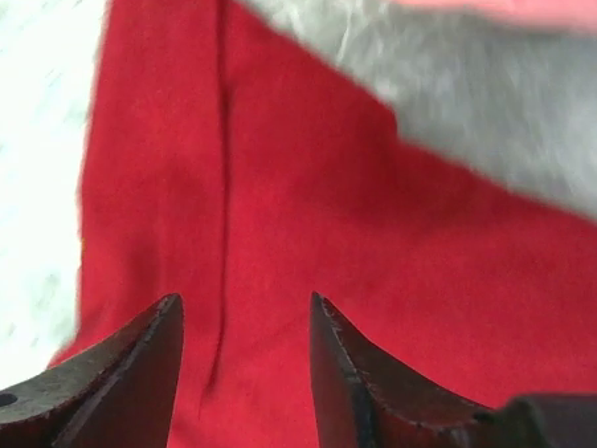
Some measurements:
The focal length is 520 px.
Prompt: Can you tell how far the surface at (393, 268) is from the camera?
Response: The image puts the surface at (393, 268) at a depth of 193 millimetres.

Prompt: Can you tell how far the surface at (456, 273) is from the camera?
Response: The surface at (456, 273) lies at roughly 190 millimetres from the camera.

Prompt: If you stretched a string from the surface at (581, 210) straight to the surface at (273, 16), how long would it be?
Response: Straight-line distance, the surface at (581, 210) to the surface at (273, 16): 120 millimetres.

